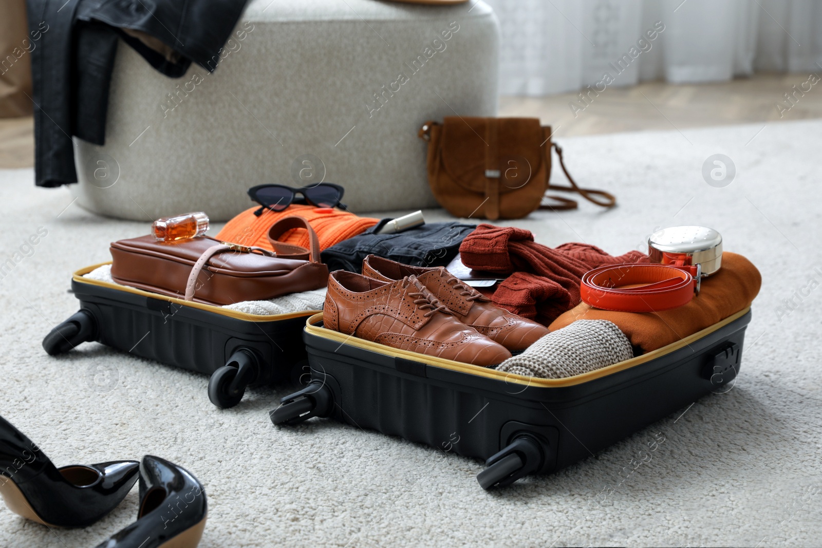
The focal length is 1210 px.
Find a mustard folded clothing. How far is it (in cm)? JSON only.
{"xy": [686, 316], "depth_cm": 147.2}
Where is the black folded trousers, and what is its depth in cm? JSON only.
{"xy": [400, 246], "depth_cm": 169.2}
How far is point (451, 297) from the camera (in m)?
1.488
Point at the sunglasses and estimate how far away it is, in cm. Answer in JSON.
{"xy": [292, 197], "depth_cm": 187.0}
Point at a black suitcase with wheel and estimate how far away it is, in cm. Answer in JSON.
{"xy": [507, 400], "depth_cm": 135.4}
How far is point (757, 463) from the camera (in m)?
1.416
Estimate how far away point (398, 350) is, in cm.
141.5
